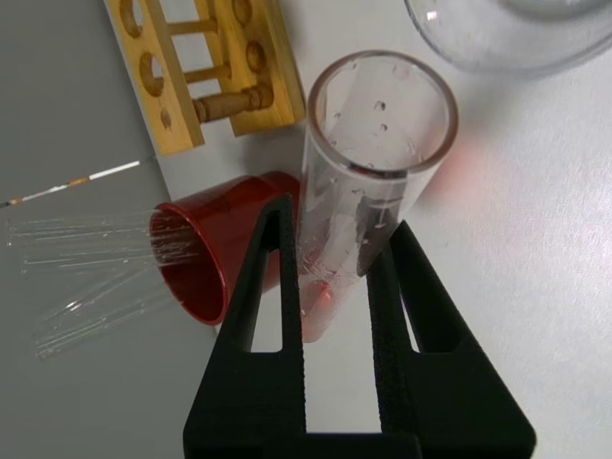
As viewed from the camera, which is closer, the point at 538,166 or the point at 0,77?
the point at 538,166

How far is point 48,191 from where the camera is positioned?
0.389 m

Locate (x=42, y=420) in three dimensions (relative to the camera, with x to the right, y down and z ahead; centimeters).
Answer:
(-23.0, 16.7, 39.2)

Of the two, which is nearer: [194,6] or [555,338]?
[555,338]

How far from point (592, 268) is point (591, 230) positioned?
18 millimetres

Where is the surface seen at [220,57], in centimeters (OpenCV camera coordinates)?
(-5.7, -11.4, 30.2)

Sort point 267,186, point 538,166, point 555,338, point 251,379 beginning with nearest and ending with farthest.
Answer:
point 251,379 → point 538,166 → point 555,338 → point 267,186

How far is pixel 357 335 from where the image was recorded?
1.110 feet

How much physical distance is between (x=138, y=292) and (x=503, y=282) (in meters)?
0.340

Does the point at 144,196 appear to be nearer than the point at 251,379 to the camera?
No

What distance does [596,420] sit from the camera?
9.22 inches

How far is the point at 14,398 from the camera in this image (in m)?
0.377

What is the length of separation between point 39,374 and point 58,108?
0.232 m

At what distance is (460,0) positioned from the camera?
0.200 m

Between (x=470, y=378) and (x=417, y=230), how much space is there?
0.642ft

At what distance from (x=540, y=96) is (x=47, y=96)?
1.235 feet

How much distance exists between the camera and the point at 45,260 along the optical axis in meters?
0.390

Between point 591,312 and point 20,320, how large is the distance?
0.408 m

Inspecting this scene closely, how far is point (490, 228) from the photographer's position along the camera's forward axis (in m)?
0.235

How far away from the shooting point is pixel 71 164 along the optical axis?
0.401 meters

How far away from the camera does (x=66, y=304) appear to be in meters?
0.403

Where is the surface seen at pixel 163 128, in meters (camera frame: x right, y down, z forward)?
(-0.076, -0.054, 0.243)

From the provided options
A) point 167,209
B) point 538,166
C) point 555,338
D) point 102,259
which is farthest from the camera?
point 102,259
